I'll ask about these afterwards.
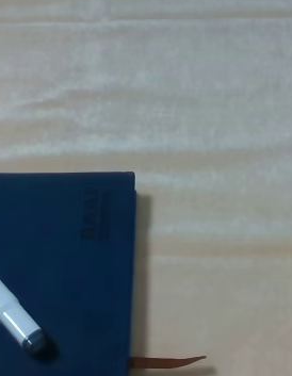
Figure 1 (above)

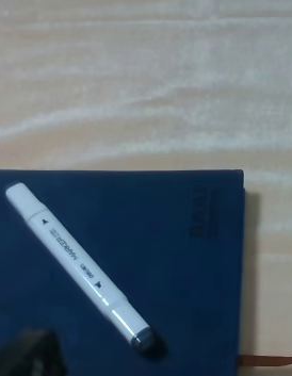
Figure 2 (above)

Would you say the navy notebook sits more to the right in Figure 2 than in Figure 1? yes
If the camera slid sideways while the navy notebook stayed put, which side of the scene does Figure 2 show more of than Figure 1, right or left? left
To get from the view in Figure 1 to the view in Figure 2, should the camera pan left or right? left
